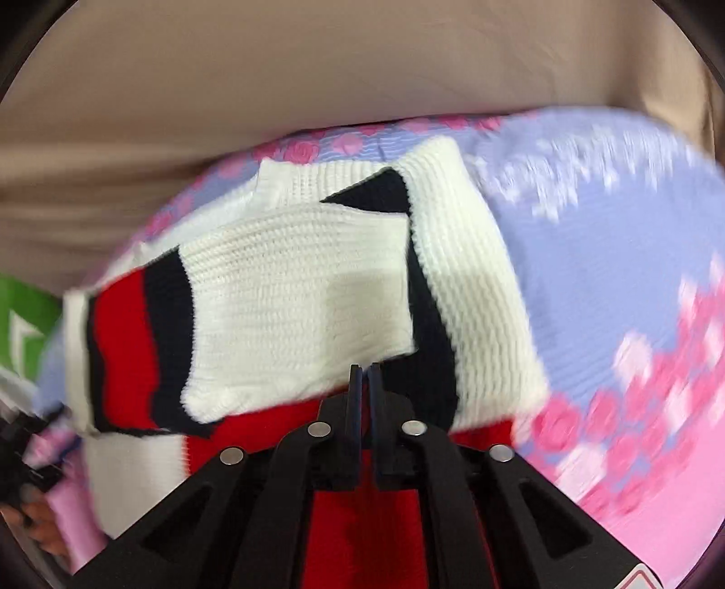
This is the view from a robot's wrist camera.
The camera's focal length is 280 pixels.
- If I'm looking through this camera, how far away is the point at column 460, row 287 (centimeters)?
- ~13.9 cm.
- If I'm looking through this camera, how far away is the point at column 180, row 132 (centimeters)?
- ~19.0 cm.
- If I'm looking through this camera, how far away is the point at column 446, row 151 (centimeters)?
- ~15.8 cm.
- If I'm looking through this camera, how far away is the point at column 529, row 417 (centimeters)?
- ~14.6 cm.
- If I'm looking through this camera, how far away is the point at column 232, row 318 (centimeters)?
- ~16.7 cm.
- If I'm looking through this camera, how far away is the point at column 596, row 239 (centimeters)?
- ~16.6 cm.
